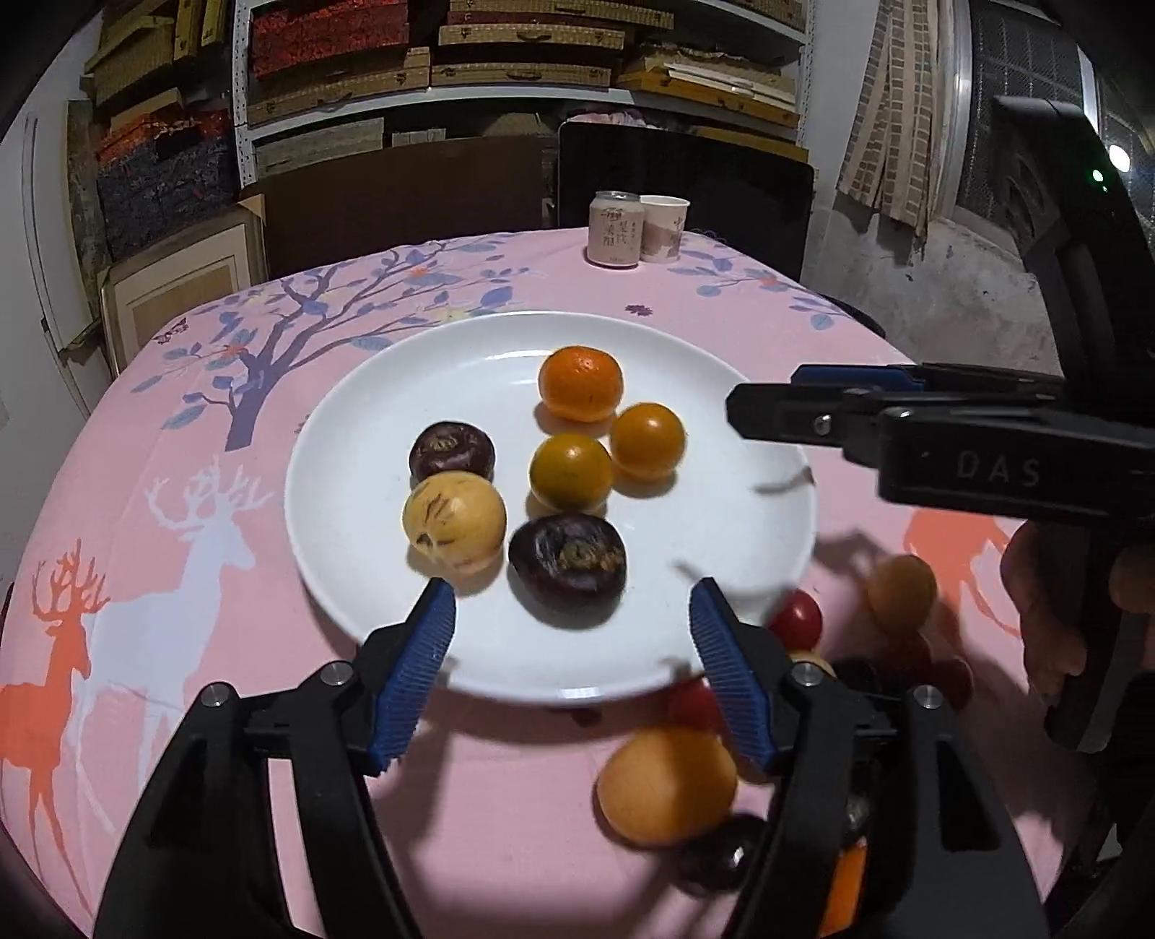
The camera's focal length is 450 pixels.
Before I do anything, I need to know how wide the small orange at pixel (579, 379) is. (Unit: mm) Reply in plain English. Answer: I'd put it at 45 mm.
Before I do anything, I need to know how wide the dark chestnut-coloured fruit at pixel (567, 559) is. (Unit: mm) Reply in plain English. Answer: I'd put it at 43 mm.
Range to the white plate in mm? Reply in plain English. Answer: Depth: 205 mm.
How far away from the viewer does the large orange-yellow fruit at pixel (668, 787) sit in mm? Reply in plain English. Answer: I'd estimate 104 mm.
